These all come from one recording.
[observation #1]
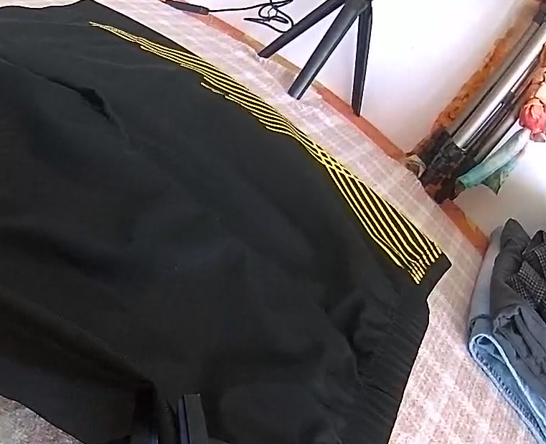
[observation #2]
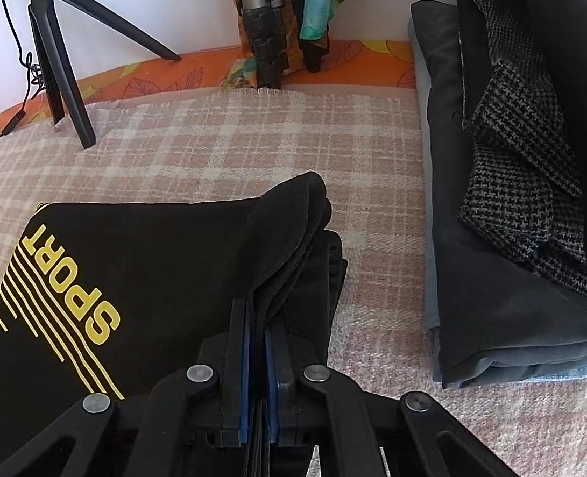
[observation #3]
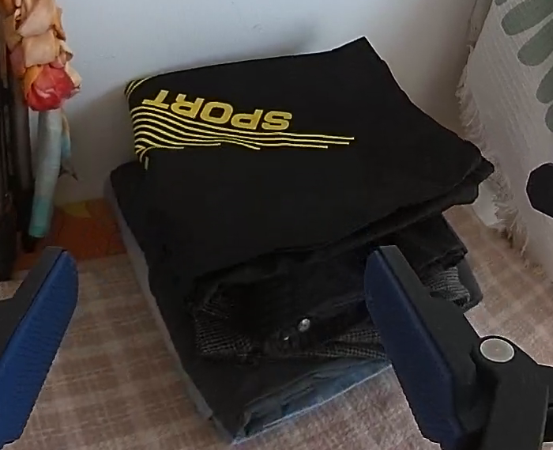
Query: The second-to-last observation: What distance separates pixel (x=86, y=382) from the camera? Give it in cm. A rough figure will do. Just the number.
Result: 14
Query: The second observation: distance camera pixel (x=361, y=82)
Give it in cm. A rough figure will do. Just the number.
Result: 24
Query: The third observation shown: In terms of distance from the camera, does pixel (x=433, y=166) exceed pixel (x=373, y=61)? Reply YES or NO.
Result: NO
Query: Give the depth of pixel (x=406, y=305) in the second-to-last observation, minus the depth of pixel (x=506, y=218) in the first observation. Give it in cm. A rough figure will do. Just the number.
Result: -39
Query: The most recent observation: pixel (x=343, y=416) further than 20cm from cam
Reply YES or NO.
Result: YES
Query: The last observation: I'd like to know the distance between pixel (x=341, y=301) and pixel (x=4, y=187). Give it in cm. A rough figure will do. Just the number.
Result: 25
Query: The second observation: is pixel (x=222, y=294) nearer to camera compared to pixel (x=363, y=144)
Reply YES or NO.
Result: YES
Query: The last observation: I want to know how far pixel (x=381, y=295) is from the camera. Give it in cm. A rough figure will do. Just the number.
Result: 11
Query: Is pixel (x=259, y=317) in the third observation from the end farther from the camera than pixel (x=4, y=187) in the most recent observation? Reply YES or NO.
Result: NO
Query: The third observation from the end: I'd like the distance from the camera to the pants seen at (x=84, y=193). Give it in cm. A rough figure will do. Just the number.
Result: 21
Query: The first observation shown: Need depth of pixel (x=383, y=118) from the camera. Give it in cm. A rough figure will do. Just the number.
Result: 60
